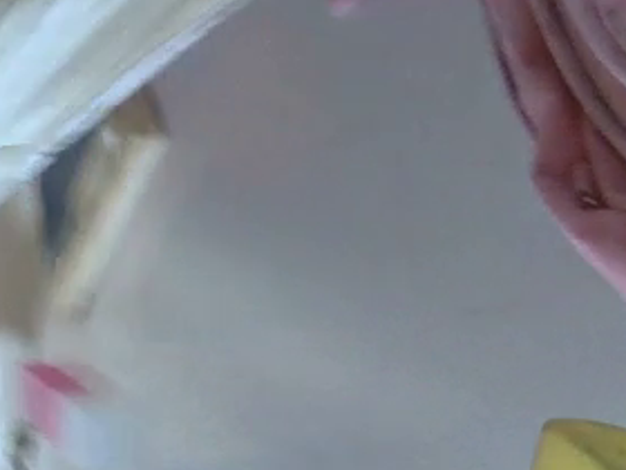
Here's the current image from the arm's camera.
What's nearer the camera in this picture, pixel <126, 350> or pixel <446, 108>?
pixel <446, 108>
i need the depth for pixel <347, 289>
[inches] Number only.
13.8
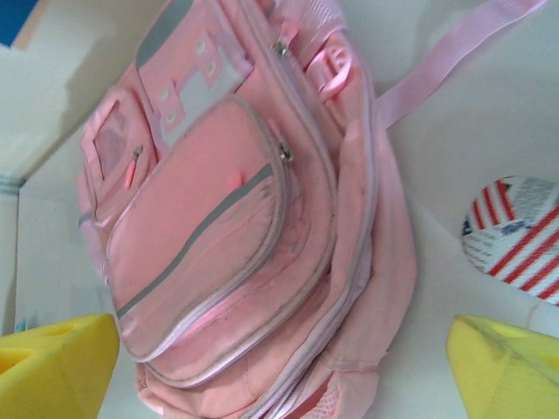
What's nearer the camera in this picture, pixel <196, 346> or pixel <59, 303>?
pixel <196, 346>
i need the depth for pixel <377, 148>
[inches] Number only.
8.7
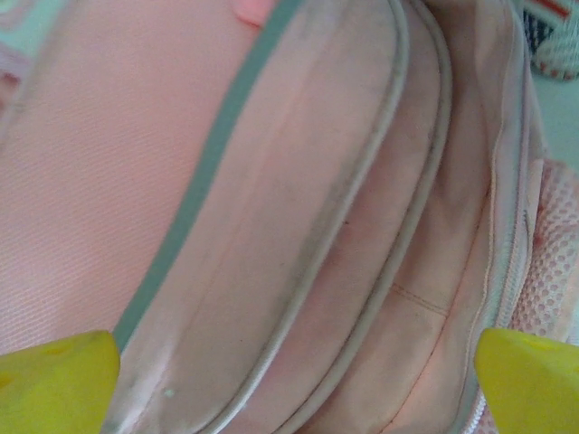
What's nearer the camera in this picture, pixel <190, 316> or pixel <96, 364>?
pixel <96, 364>
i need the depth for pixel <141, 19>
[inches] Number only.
5.6
